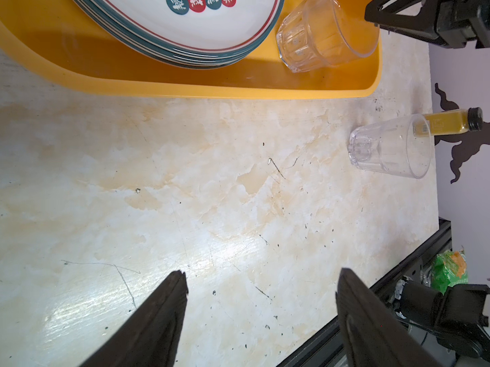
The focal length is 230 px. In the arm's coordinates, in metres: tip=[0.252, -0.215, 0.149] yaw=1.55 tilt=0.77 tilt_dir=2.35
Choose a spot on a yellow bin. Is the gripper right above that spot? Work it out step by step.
Yellow bin: at (65, 34)
Spot straight below the gripper: (170, 221)
Offset right in the picture ≈ -0.080 m
Offset up in the picture ≈ 0.137 m
Picture right, in the arm's axes = (cos(yaw), sin(yaw)) = (cos(1.55), sin(1.55)) = (0.021, 1.000)
Picture up, in the arm's axes = (-sin(yaw), cos(yaw)) = (-1.000, 0.021)
Move = offset right × picture right + offset up × picture up = -0.080 × (0.021, 1.000) + 0.137 × (-1.000, 0.021) = (-0.139, -0.077) m
New position = tip + move = (0.252, -0.215) + (-0.139, -0.077) = (0.113, -0.292) m
Length of the move = √((-0.139)² + (-0.077)²) = 0.159 m
Lined up (within 0.02 m)? 0.159 ≥ 0.02, so no
